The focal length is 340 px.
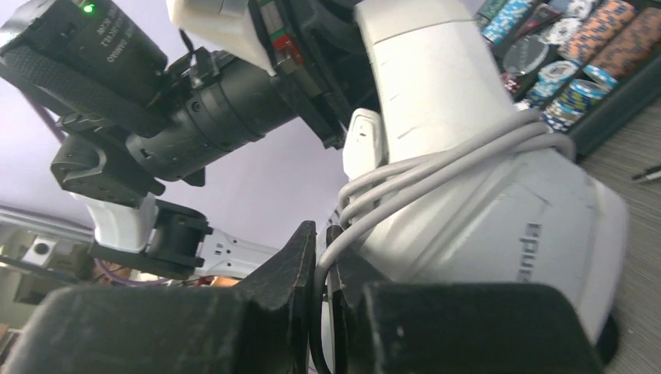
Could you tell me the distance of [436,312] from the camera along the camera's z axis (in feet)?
0.107

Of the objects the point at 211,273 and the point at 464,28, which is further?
the point at 211,273

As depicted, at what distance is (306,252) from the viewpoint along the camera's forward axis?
10.8 cm

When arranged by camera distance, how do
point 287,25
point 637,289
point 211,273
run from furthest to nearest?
point 211,273
point 637,289
point 287,25

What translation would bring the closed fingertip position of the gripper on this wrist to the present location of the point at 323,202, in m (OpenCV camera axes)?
(-0.003, 0.010, 0.722)

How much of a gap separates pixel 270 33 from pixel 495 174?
4.44 inches

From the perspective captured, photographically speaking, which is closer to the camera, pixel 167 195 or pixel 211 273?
pixel 211 273

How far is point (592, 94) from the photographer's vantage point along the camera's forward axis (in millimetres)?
371

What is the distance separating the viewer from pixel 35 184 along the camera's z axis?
2.100ft

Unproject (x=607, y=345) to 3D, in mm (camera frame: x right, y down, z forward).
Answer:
(268, 147, 318)

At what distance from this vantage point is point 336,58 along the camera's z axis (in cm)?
17.8

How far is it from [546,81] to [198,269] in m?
0.518

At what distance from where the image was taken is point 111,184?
0.757 feet

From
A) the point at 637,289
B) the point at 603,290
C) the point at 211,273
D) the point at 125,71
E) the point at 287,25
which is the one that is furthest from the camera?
the point at 211,273

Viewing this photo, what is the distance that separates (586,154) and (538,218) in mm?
394

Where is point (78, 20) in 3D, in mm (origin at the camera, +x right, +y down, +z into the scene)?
(-116, -80, 156)

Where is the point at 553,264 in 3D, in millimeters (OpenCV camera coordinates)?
(74, 24, 109)

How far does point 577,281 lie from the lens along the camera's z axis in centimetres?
10.9

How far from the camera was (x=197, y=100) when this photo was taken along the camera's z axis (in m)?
0.193

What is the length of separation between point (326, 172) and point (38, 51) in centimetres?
69.1

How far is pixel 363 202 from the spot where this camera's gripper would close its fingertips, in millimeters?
36

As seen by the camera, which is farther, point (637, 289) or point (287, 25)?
point (637, 289)

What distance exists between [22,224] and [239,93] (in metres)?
0.715

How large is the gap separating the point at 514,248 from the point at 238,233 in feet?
2.598

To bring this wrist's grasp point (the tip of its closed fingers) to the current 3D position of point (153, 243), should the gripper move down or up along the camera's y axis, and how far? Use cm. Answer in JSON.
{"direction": "down", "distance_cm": 5.0}

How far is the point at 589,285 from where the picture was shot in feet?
0.359

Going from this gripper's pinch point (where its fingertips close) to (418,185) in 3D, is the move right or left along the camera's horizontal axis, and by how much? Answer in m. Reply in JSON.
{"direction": "right", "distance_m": 0.033}
